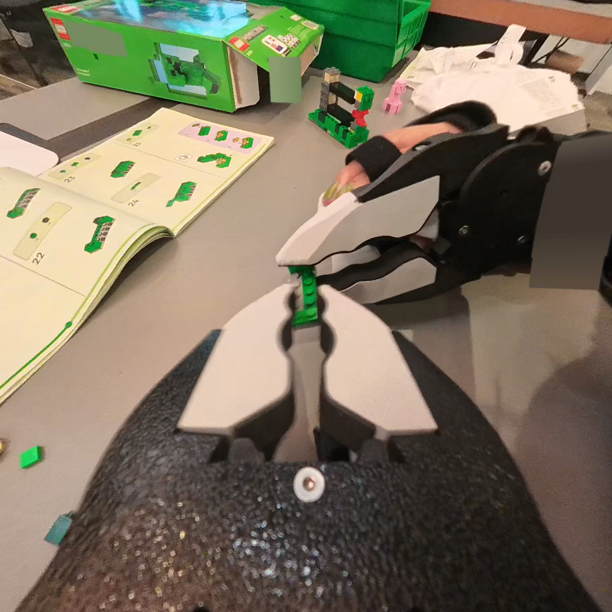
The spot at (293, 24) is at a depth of 39.2 centimetres.
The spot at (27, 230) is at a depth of 20.7 centimetres.
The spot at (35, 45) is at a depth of 192.2 centimetres.
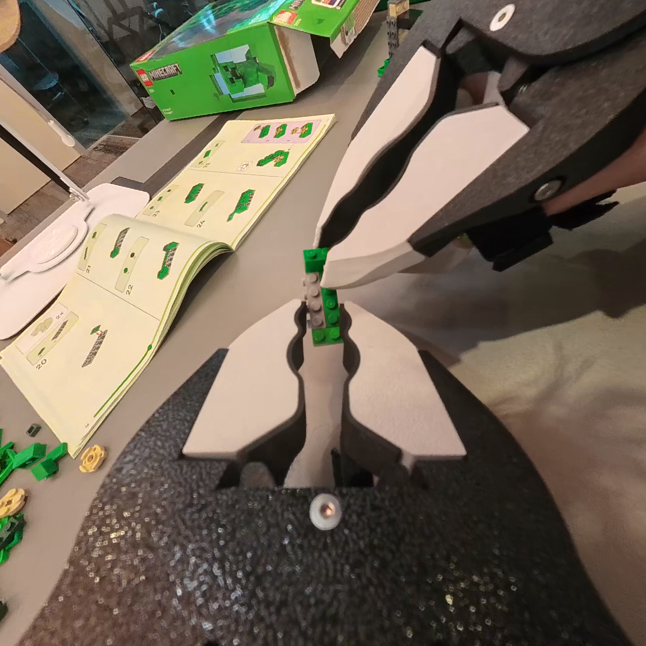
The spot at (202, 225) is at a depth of 27.5 centimetres.
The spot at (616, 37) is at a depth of 5.8 centimetres.
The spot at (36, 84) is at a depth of 246.8 centimetres.
